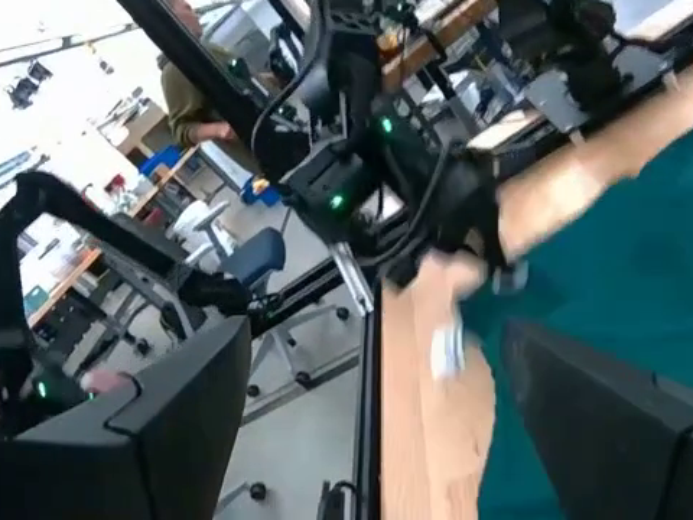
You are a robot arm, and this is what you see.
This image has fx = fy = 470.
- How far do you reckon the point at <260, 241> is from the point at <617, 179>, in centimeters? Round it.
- 214 cm
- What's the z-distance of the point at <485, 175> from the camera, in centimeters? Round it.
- 38 cm
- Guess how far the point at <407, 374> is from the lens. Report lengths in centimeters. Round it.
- 48 cm
